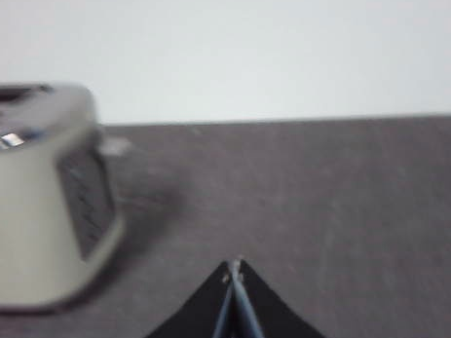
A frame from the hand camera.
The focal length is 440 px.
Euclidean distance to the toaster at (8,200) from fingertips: 11 inches.
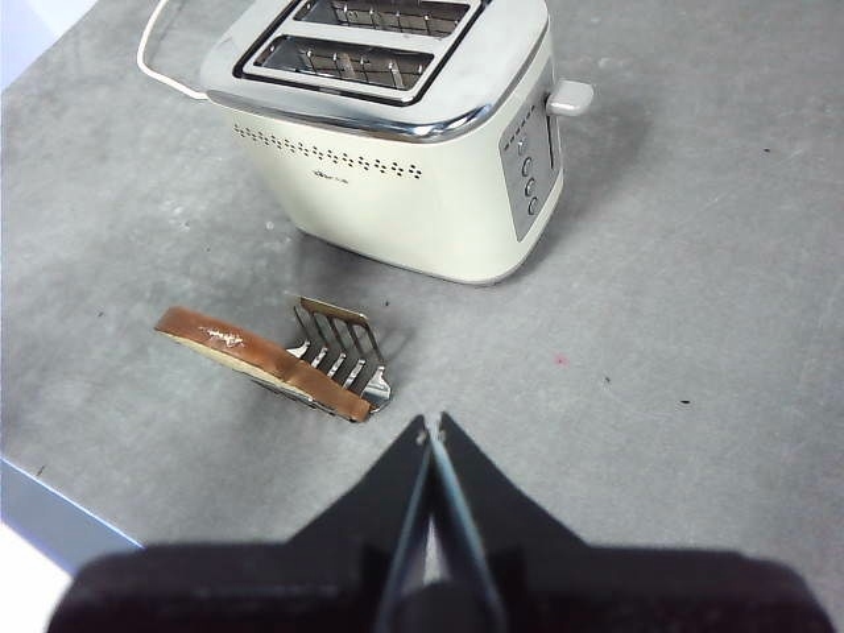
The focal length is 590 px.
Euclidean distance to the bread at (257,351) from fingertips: 10 inches.
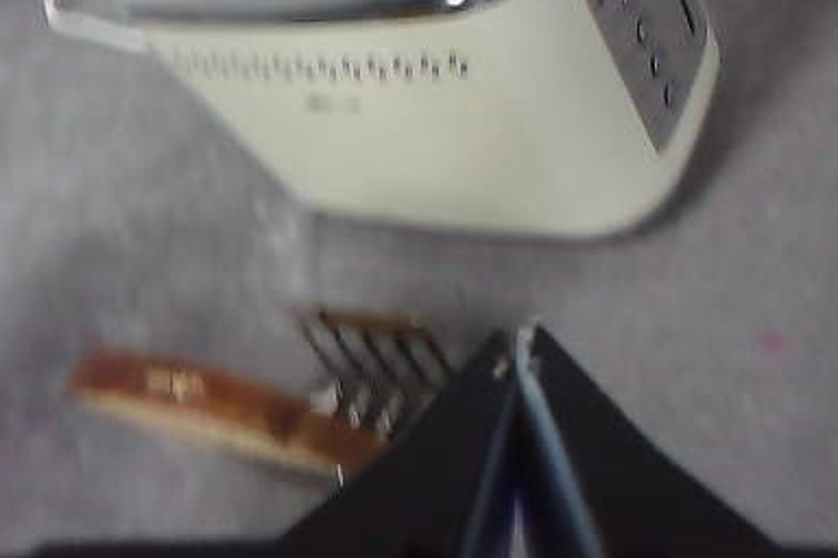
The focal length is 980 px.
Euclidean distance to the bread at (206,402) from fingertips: 10 inches.
